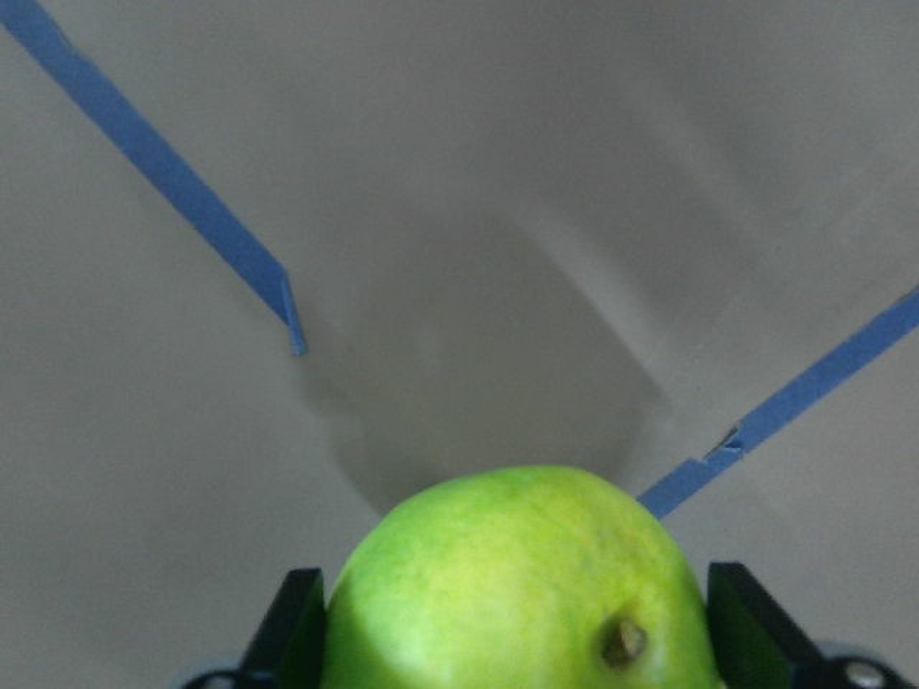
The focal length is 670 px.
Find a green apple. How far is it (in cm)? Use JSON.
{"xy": [521, 577], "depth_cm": 12.3}
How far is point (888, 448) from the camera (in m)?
0.189
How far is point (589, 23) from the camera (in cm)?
15.8
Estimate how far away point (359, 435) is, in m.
0.183
